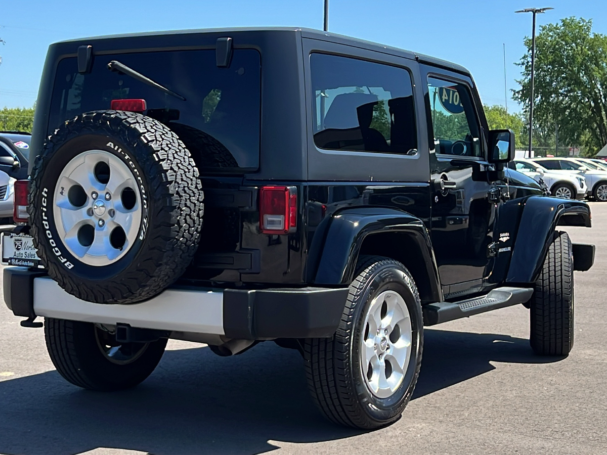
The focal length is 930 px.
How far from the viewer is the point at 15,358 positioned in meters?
6.35

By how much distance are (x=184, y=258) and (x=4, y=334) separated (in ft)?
11.4

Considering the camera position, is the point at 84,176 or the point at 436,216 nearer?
the point at 84,176

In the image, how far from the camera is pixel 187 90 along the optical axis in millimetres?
4648

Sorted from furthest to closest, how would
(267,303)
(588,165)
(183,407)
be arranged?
(588,165), (183,407), (267,303)

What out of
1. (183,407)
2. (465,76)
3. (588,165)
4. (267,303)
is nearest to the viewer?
(267,303)

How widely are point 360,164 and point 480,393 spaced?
1699 mm

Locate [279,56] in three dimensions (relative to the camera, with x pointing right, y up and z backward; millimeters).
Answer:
(-115, 820, -4453)

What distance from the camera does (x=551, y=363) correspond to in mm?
6416

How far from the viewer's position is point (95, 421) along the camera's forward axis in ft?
15.9

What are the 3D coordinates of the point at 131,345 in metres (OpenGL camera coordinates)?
(-1.04, -0.71, -5.62)

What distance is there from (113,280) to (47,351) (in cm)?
259

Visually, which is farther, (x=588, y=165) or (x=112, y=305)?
(x=588, y=165)

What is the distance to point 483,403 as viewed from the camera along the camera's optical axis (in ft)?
17.3

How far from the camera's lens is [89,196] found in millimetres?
4347

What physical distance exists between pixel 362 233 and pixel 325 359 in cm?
63

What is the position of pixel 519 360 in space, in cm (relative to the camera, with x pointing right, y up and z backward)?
(152, -94, -655)

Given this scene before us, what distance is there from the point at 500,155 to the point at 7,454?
3667 millimetres

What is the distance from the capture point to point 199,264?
446 centimetres

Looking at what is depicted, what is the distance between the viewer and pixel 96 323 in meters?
4.79

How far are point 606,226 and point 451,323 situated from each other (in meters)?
13.4

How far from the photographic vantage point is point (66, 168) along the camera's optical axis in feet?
14.4

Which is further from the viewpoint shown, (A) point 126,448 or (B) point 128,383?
(B) point 128,383
